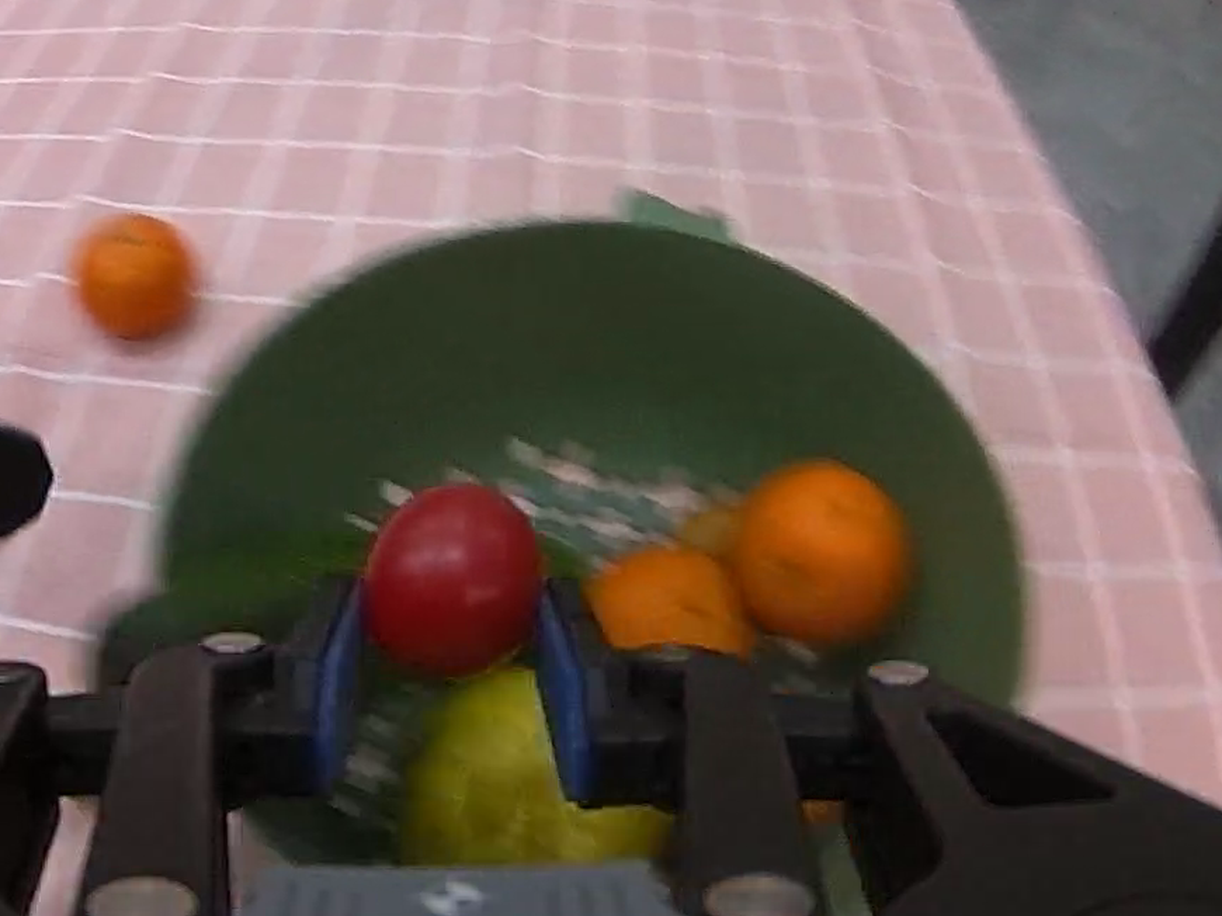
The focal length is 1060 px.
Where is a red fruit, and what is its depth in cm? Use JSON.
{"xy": [457, 575], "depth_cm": 13.9}
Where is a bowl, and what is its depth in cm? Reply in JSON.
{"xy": [607, 337], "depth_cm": 30.4}
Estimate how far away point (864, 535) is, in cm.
24.3
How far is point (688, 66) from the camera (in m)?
0.49
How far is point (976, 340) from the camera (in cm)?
36.9
